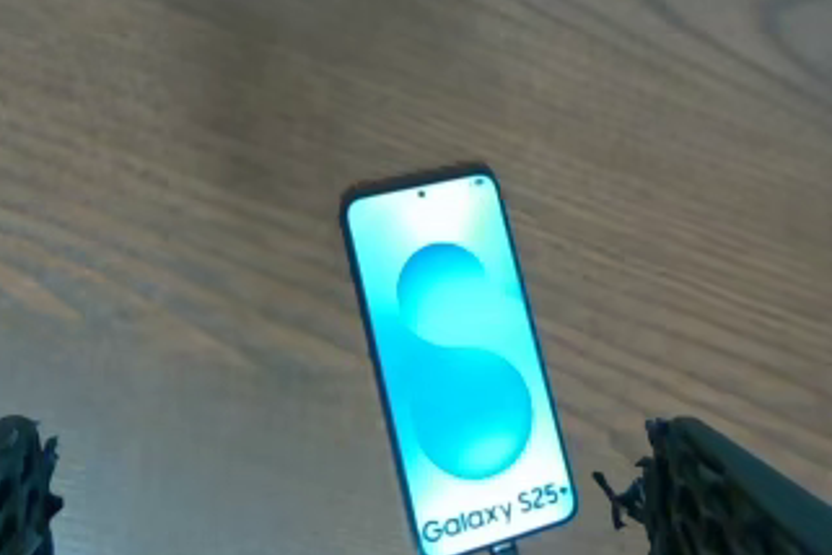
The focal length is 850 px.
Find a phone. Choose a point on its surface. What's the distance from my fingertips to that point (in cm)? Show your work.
Where the fingertips would meet: pixel (333, 468), depth ≈ 9.5 cm
Phone: pixel (423, 221), depth ≈ 37.3 cm
Ahead = object depth - fingertip depth = 37.3 - 9.5 = 27.8 cm
Right of the fingertips ≈ 3.7 cm
Down from the fingertips ≈ -1.1 cm
Distance = sqrt(ahead^2 + right^2 + down^2) = sqrt(27.8^2 + 3.7^2 + (-1.1)^2) = 28.1 cm
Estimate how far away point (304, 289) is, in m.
0.36
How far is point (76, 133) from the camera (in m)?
0.36
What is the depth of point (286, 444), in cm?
34.9
